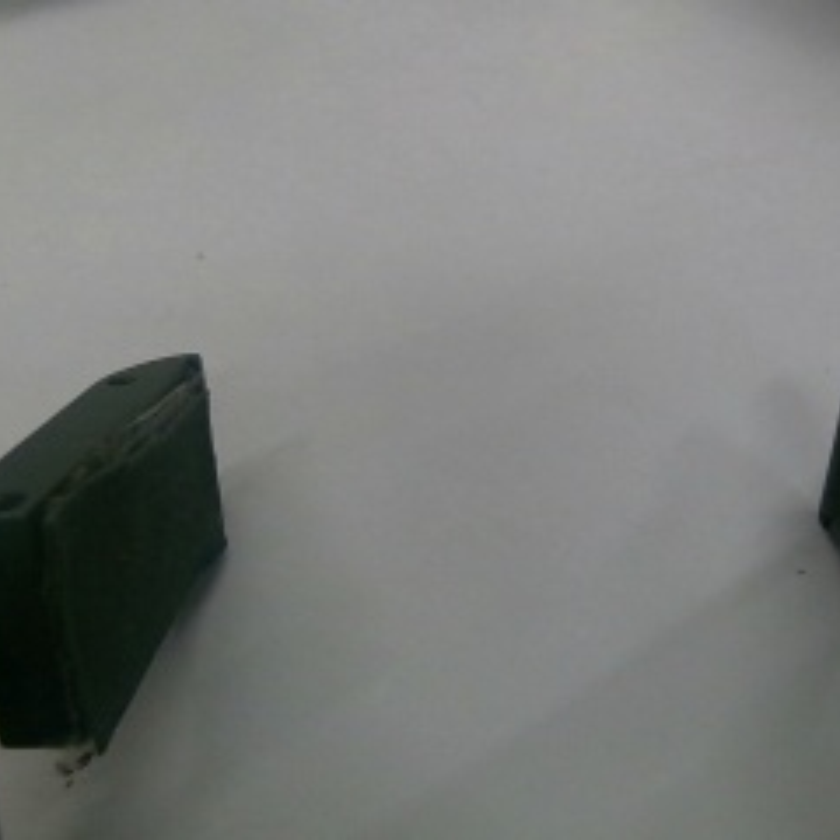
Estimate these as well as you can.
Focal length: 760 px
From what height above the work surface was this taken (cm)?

9.2

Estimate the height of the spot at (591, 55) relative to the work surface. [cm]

0.0

